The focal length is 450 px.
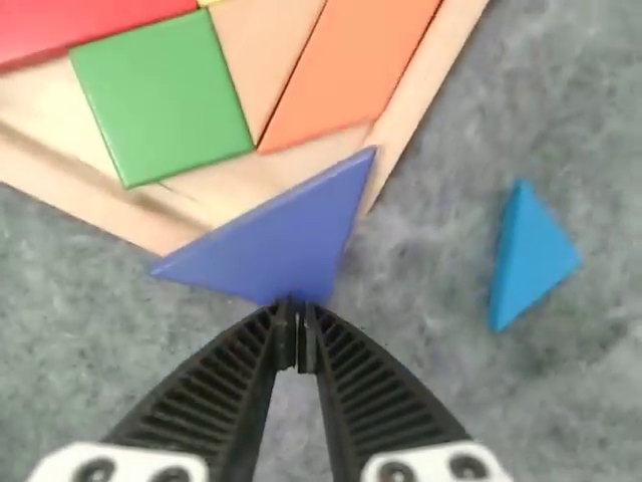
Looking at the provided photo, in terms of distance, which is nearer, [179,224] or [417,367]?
[179,224]

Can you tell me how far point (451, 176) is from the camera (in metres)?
0.14

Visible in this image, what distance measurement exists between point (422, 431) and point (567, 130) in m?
0.10

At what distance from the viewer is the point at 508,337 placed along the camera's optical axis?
0.15 meters

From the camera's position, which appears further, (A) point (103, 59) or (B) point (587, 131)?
(B) point (587, 131)

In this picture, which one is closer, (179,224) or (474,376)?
(179,224)

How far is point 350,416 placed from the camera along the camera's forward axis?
87mm

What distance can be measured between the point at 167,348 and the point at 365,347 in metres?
0.07

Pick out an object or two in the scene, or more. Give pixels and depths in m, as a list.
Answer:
- light blue triangle (526, 257): 0.138 m
- dark blue triangle (277, 242): 0.119 m

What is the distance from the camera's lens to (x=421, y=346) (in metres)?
0.15

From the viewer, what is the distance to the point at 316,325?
116 mm

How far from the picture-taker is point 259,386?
0.10 m

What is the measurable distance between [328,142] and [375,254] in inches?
1.49

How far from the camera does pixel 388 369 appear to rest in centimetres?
9.8

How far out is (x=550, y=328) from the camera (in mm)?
152

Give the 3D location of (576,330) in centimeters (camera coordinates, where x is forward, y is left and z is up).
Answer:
(15.2, -8.7, -3.2)

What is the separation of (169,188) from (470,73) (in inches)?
3.57

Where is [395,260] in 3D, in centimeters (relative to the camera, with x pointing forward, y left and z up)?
(14.1, -2.5, -0.8)
